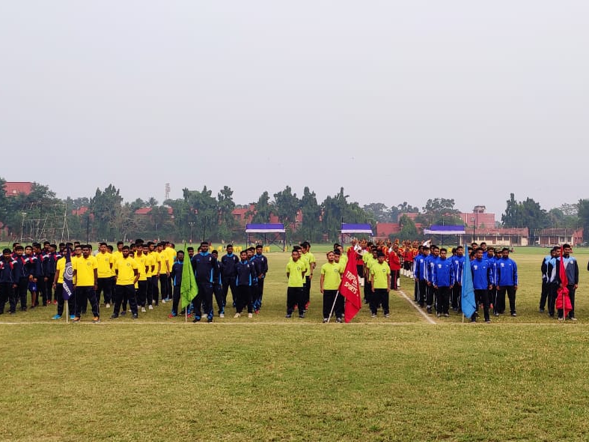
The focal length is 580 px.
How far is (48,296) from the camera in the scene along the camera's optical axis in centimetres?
1849

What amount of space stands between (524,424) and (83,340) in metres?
8.71

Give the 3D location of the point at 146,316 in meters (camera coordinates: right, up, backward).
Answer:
(-3.79, -2.48, -15.56)

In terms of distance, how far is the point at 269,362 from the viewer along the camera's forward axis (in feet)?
31.0

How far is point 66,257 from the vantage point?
49.4ft

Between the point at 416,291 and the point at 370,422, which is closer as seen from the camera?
the point at 370,422

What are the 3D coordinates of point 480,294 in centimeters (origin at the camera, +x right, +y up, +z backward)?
(478, -189, -1438)

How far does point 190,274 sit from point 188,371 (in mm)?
5794

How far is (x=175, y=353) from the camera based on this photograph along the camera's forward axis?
10.4 meters

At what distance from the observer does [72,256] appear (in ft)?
48.9

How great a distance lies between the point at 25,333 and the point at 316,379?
7343 millimetres

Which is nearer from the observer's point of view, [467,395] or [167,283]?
[467,395]

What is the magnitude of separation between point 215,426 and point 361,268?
1373 centimetres

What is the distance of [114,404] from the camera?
7374 mm

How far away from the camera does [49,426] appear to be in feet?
21.9

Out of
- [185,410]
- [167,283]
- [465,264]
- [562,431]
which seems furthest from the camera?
[167,283]

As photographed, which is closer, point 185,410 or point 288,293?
point 185,410

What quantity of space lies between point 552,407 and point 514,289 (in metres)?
8.20

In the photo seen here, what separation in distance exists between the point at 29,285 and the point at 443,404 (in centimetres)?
1459

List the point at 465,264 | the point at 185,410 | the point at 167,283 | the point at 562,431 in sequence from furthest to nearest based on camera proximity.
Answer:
the point at 167,283
the point at 465,264
the point at 185,410
the point at 562,431

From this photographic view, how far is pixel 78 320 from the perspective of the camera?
582 inches

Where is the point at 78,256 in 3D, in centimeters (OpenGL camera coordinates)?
(-510, -85, -1456)

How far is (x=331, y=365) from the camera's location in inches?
358
